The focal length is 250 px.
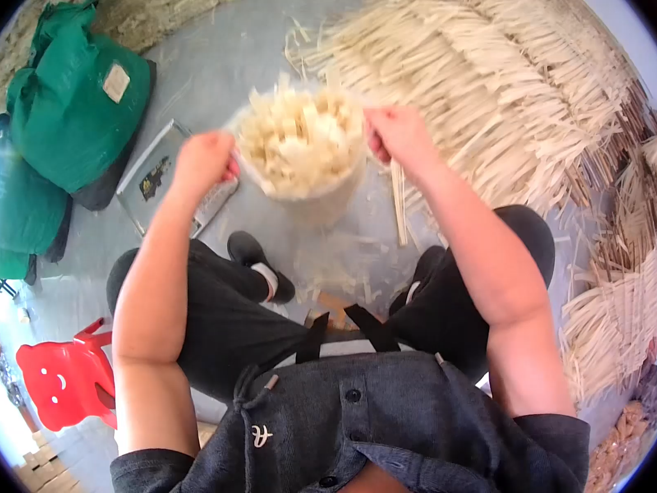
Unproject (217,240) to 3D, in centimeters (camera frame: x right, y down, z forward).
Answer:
(-34.0, -1.6, 72.4)

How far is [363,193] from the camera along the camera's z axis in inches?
28.34

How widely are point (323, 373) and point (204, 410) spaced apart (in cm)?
19.9

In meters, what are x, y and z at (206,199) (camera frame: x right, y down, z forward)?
(-0.362, -0.137, 0.676)

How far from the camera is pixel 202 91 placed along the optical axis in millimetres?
749

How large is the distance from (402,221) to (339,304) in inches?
11.83

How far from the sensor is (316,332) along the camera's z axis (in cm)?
38.1

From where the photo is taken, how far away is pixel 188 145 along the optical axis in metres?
0.251

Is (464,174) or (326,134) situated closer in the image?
(326,134)

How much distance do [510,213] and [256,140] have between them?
0.408 meters

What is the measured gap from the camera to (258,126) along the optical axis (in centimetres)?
34.7

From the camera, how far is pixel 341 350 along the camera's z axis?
329mm

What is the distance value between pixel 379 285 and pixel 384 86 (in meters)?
0.632

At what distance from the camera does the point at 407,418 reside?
0.164 metres

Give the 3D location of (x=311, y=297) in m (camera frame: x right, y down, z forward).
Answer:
(-0.047, 0.143, 0.706)

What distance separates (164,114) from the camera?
695mm

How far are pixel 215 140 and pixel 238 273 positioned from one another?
0.308 meters

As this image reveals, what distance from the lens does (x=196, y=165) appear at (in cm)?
24.6

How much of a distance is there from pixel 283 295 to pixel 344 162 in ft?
1.429
